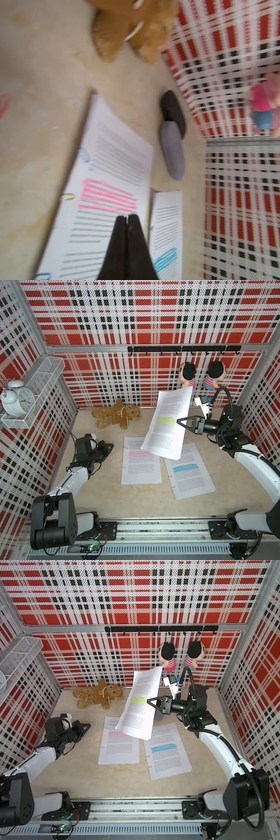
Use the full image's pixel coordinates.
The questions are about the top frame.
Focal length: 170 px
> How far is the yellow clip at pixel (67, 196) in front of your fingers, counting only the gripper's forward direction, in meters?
0.087m
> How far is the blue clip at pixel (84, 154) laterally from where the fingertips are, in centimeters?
Left by 5.7cm
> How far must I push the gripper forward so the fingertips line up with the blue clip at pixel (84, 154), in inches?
5.1in
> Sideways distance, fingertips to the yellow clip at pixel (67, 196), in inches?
Left by 2.8in
